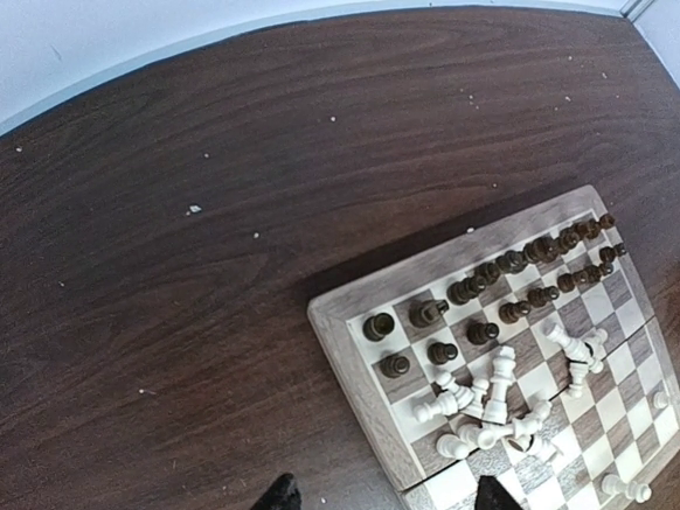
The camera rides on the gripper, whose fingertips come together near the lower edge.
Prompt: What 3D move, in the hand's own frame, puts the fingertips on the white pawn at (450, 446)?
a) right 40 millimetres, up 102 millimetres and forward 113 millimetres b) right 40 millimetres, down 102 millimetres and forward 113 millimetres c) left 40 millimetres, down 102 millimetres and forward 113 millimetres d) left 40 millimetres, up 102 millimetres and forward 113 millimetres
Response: b

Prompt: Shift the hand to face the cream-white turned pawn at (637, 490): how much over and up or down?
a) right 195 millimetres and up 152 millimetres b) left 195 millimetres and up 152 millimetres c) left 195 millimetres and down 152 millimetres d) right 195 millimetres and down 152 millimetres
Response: d

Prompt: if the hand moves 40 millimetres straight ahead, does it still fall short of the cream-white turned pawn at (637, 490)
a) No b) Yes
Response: b

